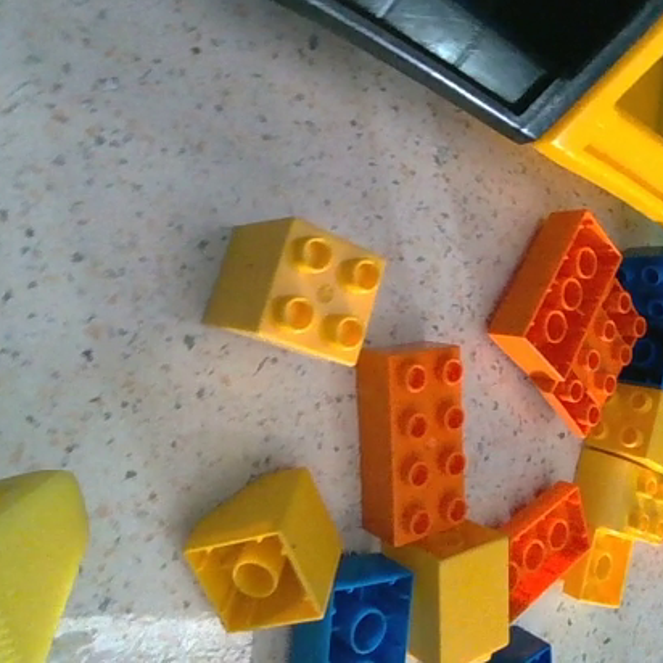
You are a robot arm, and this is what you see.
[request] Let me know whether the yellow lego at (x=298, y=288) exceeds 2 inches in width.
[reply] No.
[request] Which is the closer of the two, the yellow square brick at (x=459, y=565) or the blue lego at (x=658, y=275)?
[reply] The yellow square brick.
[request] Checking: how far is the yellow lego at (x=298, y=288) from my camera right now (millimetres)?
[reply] ~161 millimetres.
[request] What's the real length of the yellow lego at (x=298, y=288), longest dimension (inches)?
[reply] ~1.8 inches.
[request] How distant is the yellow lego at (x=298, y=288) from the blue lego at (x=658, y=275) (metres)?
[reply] ~0.186 metres.
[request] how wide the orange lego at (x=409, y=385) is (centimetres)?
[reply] ~3.5 centimetres.
